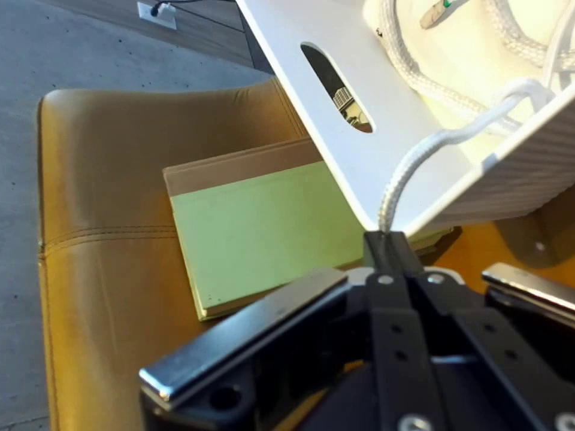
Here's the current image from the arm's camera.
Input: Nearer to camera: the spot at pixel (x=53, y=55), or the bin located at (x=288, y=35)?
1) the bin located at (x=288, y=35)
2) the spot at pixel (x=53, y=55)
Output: 1
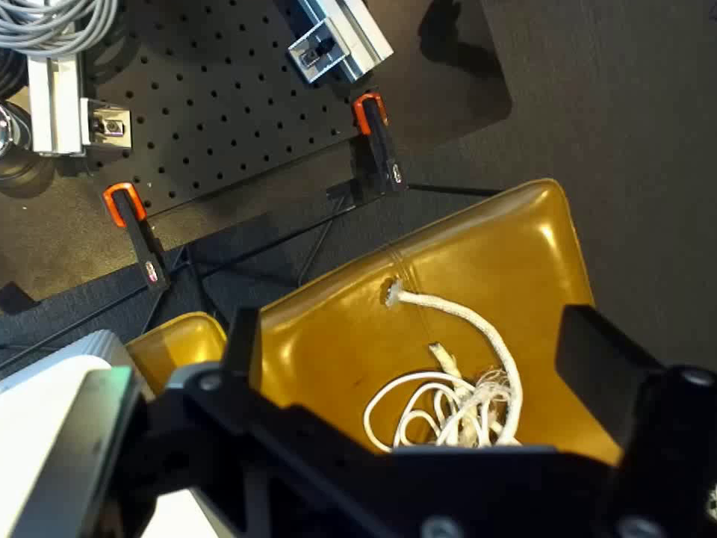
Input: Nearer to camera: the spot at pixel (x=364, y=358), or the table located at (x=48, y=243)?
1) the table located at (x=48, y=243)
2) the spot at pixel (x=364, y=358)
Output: 1
